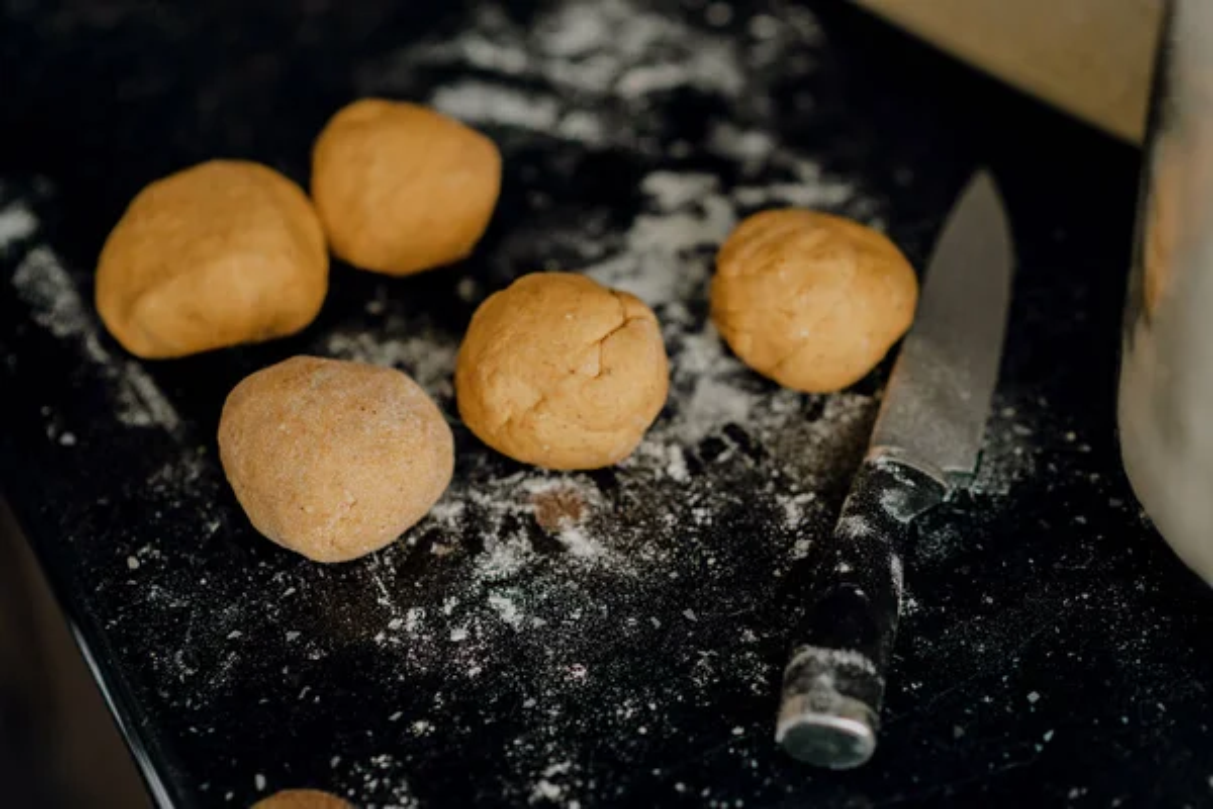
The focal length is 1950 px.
### What width must the gripper clear to close on the knife handle at (x=852, y=617)?
25 millimetres

### 100 millimetres: is the golden dough ball at (x=334, y=456) wider than that? Write 1 for yes and 0 for no.
0

### How wide is the knife at (x=900, y=484) where the fingers would close on it?
26 millimetres

